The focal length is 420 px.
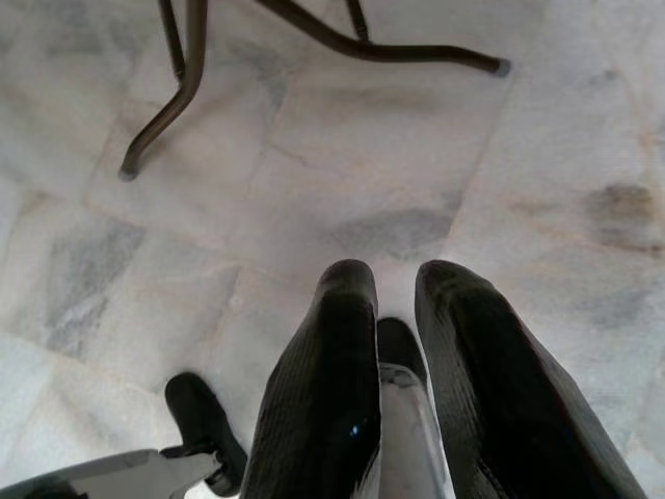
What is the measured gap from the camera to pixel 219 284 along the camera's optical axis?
68.2 cm

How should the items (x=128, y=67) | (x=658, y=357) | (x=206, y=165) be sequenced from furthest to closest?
(x=128, y=67) > (x=206, y=165) > (x=658, y=357)

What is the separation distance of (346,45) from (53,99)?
26.16 inches

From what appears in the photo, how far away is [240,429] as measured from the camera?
0.65 m

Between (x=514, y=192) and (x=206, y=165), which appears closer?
(x=514, y=192)

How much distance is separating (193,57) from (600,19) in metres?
0.62

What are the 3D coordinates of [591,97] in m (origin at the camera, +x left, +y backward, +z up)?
(-0.396, -0.639, 0.224)

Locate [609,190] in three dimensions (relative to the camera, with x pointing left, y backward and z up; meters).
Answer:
(-0.409, -0.618, 0.078)

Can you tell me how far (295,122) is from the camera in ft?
2.30

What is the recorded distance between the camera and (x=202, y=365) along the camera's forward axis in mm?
670

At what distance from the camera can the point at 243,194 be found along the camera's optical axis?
27.46 inches

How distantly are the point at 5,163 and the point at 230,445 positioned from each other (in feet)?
2.27

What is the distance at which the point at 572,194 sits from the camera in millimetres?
624

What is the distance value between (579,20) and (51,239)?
963 mm

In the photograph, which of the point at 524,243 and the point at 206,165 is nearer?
the point at 524,243

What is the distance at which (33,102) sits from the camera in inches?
33.20

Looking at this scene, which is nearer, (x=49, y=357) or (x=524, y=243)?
(x=524, y=243)

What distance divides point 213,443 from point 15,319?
440 mm

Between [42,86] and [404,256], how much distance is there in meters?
0.80

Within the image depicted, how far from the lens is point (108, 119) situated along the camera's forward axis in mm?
789

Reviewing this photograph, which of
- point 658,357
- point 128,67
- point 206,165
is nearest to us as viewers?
point 658,357

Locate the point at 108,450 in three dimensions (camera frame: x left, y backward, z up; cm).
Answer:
(36.7, -68.0, -33.8)

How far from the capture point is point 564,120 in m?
0.64
